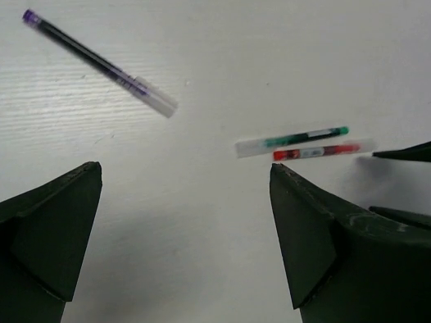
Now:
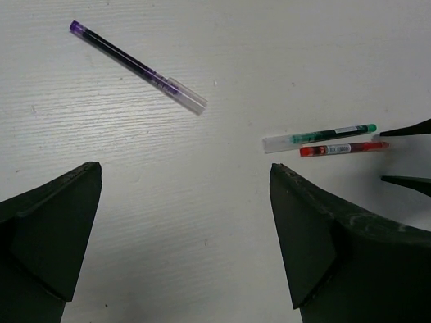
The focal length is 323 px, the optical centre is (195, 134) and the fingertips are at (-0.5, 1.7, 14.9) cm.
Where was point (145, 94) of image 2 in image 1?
[110, 94]
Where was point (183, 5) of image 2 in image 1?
out of view
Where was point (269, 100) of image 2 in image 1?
[242, 102]
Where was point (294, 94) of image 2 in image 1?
[269, 96]
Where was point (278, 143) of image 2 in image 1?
[251, 147]
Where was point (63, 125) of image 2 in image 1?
[16, 129]
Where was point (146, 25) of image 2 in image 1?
[111, 17]
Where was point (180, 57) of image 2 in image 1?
[149, 54]
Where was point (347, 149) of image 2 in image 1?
[320, 152]
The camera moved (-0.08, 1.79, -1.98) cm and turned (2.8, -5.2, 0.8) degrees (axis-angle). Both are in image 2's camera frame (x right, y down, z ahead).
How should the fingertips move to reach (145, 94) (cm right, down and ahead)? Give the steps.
In image 1: (110, 94)
Lens distortion: small
With the camera's turn undone = (110, 94) rotated by (-2.8, 5.2, -0.8) degrees = (141, 112)
Shift in y = 112 − 94 = 18 px
Pixels from centre = 112 − 134 = -22 px
Depth = (focal length × move down − pixels from centre × move ahead) / shift = (323 × 1.79 − (-22) × (-1.98)) / 18 = (578.17 − 43.56) / 18 = 534.61 / 18 = 29.7 cm
Right of the camera = (x − centre x) × depth / focal length = (145 − 195) × 29.7 / 323 = -4.6 cm
Down from the camera = (y − centre y) × depth / focal length = (94 − 134) × 29.7 / 323 = -3.7 cm
From the fingertips = (right, down, depth) − fingertips = (-4.6, -3.7, 29.7) − (-0.5, 1.7, 14.9) = (-4.1, -5.4, 14.8) cm
Between the fingers? no
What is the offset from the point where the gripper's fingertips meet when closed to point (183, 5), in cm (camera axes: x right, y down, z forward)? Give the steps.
In image 1: out of view, so can't triangulate
Depth ≈ 32.4 cm
Right of the camera = (x − centre x) × depth / focal length = (183 − 195) × 32.4 / 323 = -1.2 cm
Down from the camera = (y − centre y) × depth / focal length = (5 − 134) × 32.4 / 323 = -12.9 cm
From the fingertips = (right, down, depth) − fingertips = (-1.2, -12.9, 32.4) − (-0.5, 1.7, 14.9) = (-0.7, -14.6, 17.5) cm
Between the fingers? no
